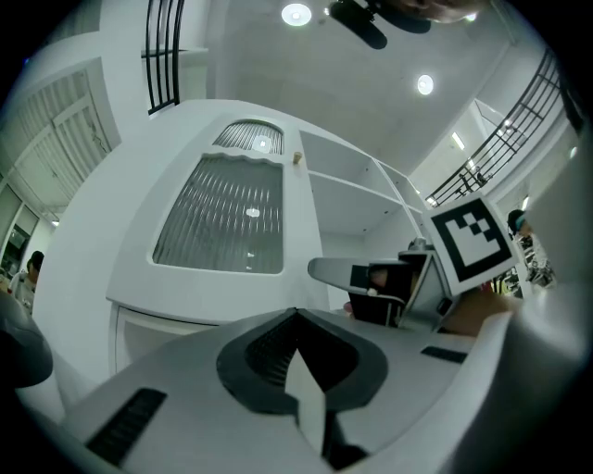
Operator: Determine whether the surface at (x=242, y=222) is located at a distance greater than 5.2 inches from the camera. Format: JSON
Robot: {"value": true}
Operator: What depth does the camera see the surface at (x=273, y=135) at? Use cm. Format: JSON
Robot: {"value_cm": 38}
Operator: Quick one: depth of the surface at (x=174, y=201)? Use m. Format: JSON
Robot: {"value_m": 0.18}
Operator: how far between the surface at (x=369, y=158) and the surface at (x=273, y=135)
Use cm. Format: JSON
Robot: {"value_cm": 49}
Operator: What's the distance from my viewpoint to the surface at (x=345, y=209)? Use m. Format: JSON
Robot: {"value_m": 0.46}
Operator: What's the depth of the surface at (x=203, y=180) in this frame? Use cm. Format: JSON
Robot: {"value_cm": 22}
